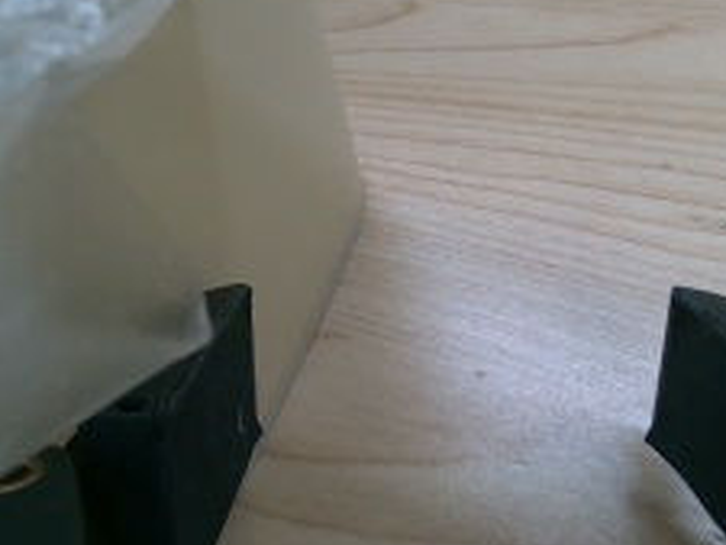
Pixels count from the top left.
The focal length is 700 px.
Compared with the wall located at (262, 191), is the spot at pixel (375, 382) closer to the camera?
No.
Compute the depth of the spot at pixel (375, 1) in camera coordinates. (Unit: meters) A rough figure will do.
0.19 m.
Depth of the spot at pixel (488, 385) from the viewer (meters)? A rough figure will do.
0.13 m.
